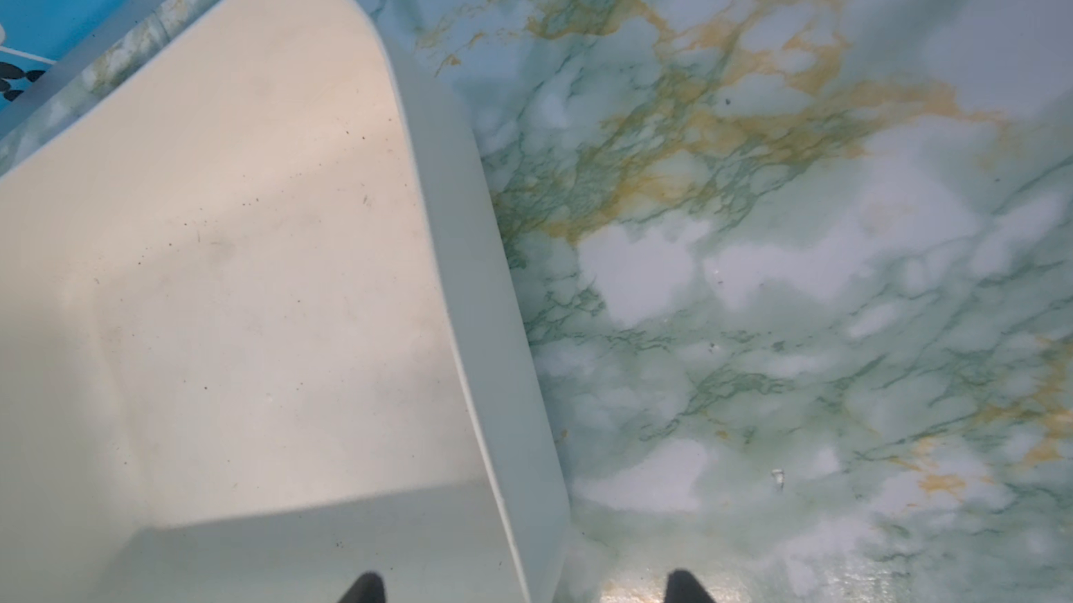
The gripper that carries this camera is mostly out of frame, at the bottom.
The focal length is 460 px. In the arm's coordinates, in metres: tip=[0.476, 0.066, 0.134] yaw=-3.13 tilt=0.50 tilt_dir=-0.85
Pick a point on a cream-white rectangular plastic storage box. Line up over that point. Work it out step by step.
Cream-white rectangular plastic storage box: at (216, 327)
Going straight down, the gripper lands at: (603, 433)
Offset right in the image ~ -0.231 m
Offset up in the image ~ 0.038 m
Image right, in the arm's axes = (cos(yaw), sin(yaw)) = (cos(-3.13), sin(-3.13)) = (-1.000, -0.012)
Image up, in the arm's axes = (-sin(yaw), cos(yaw)) = (0.012, -1.000)
Move = offset right * image right + offset up * image up = -0.231 * (-1.000, -0.012) + 0.038 * (0.012, -1.000) = (0.231, -0.035) m
New position = tip + move = (0.476, 0.066) + (0.231, -0.035) = (0.707, 0.031) m
Length of the move = sqrt(0.231**2 + (-0.035)**2) = 0.234 m
Lined up before moving (within 0.02 m)? 0.234 >= 0.02, so no
